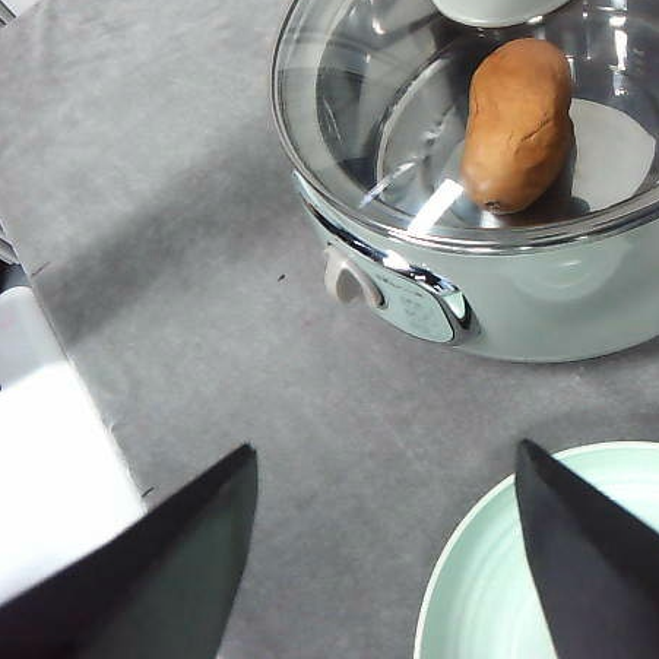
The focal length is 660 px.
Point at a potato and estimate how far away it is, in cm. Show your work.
Position in the image: (519, 132)
Endpoints: (510, 213), (529, 38)
Span in pixels = √((529 − 510)² + (213 − 38)²) = 176 px
Actual span ≈ 8.9 cm
Distance from the camera = focal length × actual span ÷ span in pixels = 660 × 8.9 ÷ 176 = 33.4 cm
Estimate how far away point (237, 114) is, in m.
0.530
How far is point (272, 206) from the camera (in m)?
0.477
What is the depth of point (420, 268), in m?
0.282
